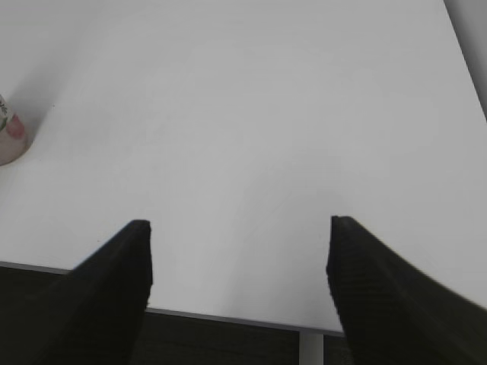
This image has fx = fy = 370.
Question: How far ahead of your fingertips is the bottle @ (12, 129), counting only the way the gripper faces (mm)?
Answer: approximately 274 mm

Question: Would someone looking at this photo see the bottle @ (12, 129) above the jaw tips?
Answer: yes

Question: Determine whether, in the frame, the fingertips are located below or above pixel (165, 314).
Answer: above

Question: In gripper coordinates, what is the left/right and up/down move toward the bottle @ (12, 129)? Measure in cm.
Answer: 22.9 cm to the left, 5.0 cm down

